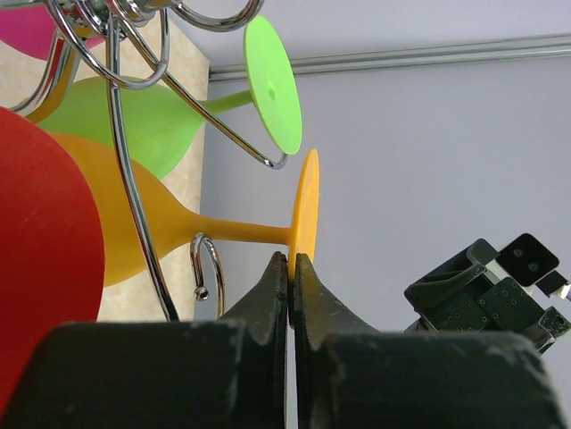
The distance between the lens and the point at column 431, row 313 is 0.298 m.
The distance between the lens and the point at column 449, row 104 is 0.742 m.
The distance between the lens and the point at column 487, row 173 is 0.709 m.
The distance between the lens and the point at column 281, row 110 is 0.207 m.
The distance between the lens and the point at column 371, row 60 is 0.782 m.
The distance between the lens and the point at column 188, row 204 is 0.758 m.
